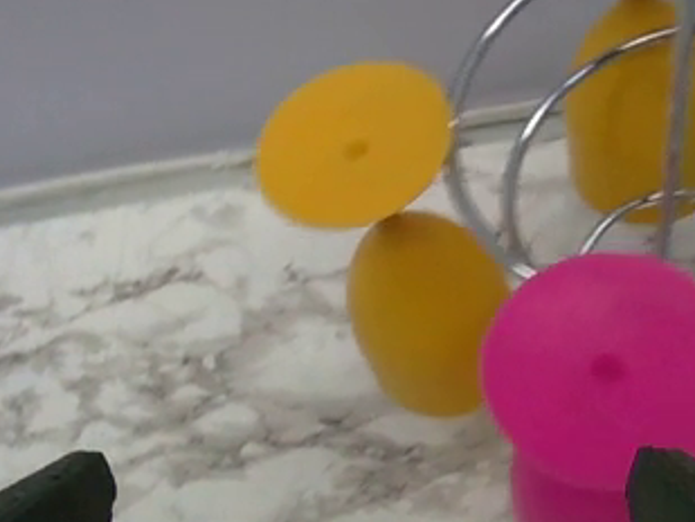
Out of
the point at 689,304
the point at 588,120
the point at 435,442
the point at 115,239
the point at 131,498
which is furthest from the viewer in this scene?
the point at 115,239

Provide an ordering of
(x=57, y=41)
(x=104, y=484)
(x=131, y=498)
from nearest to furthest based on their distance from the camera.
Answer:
(x=104, y=484) → (x=131, y=498) → (x=57, y=41)

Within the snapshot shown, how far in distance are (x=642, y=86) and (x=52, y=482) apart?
0.323 metres

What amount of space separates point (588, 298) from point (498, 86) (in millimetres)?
399

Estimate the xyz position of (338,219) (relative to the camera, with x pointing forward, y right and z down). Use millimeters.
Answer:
(315, -3, -14)

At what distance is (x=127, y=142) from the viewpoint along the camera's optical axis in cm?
69.7

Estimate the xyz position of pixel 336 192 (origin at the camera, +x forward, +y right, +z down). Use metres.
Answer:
(0.323, -0.004, -0.024)

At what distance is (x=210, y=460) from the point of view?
0.548 meters

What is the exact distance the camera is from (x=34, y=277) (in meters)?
0.673

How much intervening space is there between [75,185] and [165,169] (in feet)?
0.250

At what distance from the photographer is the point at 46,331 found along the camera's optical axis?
0.641 metres

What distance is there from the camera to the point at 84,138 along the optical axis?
69.3cm

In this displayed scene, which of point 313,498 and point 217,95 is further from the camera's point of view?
point 217,95

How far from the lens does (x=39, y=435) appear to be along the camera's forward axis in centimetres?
59.4

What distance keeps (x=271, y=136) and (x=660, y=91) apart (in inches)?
6.62

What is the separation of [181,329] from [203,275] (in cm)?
4.4

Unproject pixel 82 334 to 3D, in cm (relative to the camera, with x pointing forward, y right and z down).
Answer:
(63.1, -18.5, 5.2)

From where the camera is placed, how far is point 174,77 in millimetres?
641

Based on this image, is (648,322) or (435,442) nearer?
(648,322)

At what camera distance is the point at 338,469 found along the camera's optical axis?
52.0 cm

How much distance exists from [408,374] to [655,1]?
19.3 cm

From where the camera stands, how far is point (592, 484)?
0.774 ft
